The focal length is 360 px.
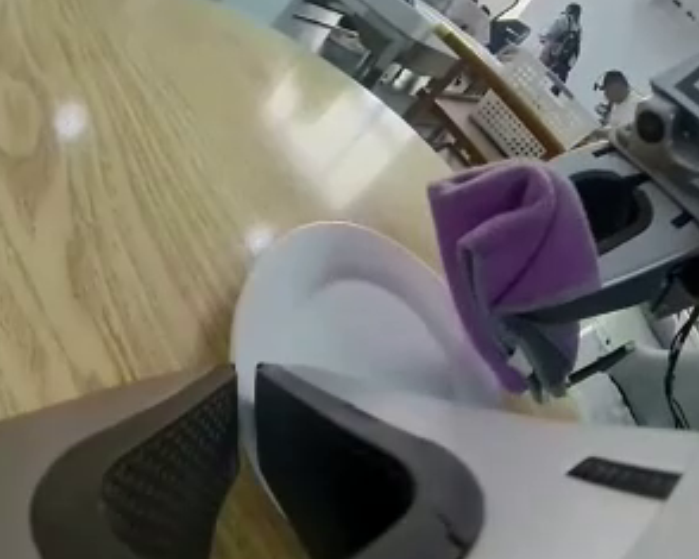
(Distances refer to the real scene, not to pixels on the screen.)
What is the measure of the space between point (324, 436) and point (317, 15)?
0.801 m

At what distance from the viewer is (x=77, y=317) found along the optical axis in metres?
0.091

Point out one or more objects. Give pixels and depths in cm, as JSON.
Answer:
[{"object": "cloth", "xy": [517, 250], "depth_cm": 15.5}, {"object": "plate", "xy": [362, 312], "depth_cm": 17.3}]

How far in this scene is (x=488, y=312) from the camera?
0.169m

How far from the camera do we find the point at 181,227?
133 millimetres

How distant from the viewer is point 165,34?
0.190m

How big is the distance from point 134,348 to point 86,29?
0.198m

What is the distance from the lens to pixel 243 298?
13.0 centimetres

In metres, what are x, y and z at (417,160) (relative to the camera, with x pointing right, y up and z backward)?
(0.067, 0.109, -0.332)

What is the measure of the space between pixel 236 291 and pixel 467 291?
0.104 metres

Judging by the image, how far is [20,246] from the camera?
0.084 m

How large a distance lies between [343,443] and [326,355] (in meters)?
0.072

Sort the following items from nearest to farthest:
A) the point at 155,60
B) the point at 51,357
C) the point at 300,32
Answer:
the point at 51,357 < the point at 155,60 < the point at 300,32

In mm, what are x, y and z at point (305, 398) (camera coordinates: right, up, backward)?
(-11, -31, -96)

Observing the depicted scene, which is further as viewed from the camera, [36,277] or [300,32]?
[300,32]

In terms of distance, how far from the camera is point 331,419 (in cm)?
8.7

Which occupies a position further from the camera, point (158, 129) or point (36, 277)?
point (158, 129)

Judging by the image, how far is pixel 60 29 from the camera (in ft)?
0.419
